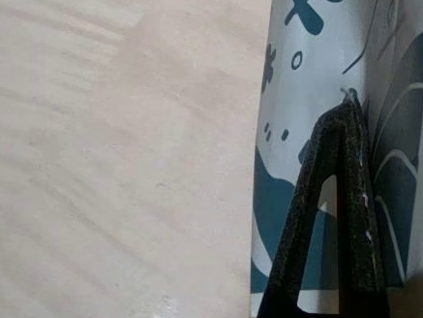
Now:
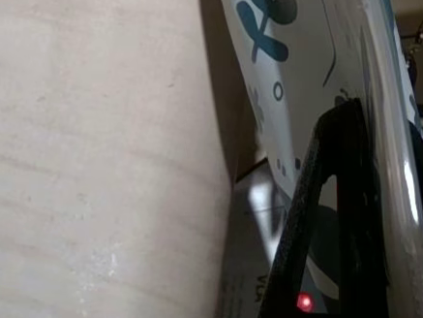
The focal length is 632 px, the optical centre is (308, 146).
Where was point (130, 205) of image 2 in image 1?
out of view
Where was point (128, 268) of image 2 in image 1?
out of view
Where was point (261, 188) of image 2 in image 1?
out of view
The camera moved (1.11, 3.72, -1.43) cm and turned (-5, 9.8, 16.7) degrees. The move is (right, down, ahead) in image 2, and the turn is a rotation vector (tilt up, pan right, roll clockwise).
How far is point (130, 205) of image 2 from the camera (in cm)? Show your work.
Same point in image 1: out of view, so can't triangulate
Depth ≈ 25.3 cm
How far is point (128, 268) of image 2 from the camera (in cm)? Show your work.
Same point in image 1: out of view, so can't triangulate
Depth ≈ 24.5 cm
